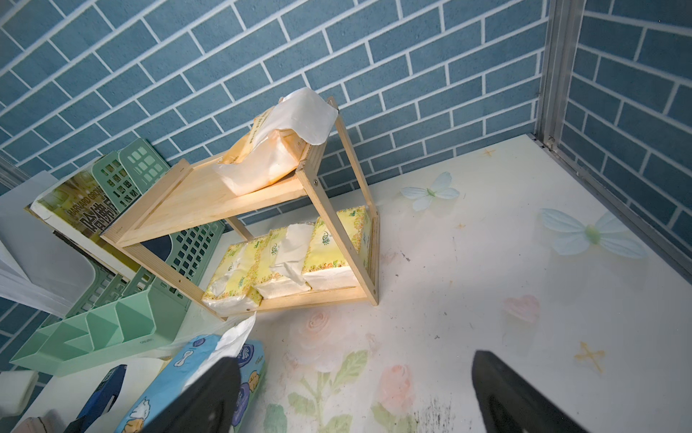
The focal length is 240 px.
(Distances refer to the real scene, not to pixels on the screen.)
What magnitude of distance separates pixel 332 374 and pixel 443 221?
290 mm

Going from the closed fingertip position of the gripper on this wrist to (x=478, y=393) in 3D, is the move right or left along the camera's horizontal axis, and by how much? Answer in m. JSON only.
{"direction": "right", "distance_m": 0.047}

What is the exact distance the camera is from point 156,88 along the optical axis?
1.577 feet

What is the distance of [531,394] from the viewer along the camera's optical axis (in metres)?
0.07

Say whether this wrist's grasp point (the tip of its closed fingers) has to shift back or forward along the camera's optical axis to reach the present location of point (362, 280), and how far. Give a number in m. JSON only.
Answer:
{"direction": "forward", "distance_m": 0.237}

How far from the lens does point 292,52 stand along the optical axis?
43.5cm

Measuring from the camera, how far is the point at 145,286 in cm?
54.7

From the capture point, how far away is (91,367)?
51.9 cm

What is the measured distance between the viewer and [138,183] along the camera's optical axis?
19.98 inches

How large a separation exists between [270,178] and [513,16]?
1.539ft

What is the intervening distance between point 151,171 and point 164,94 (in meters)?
0.16

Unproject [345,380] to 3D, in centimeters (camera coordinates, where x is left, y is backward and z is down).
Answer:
(0.6, -31.7, 19.0)

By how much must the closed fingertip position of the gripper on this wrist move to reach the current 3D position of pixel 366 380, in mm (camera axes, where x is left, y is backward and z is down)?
(-20, -213, 133)

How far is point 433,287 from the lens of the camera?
35.8 centimetres

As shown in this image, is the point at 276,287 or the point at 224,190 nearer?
the point at 224,190

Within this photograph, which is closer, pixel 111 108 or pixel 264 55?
pixel 264 55

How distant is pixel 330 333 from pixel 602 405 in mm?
299

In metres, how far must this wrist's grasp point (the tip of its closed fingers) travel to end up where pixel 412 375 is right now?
0.24

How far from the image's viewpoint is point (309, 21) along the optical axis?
406mm

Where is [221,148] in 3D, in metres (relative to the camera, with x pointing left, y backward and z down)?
(0.297, -0.562, -0.164)

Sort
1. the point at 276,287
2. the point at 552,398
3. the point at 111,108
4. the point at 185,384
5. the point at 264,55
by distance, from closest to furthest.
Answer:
the point at 552,398 → the point at 185,384 → the point at 276,287 → the point at 264,55 → the point at 111,108

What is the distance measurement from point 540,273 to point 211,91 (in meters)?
0.63

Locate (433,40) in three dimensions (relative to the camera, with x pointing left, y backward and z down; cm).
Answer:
(-14.5, -42.1, -29.7)

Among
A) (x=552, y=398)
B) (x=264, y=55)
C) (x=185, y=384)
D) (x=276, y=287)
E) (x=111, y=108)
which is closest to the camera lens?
(x=552, y=398)

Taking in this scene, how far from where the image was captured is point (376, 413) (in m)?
0.28

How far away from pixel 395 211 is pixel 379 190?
0.09m

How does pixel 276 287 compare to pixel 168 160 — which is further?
pixel 168 160
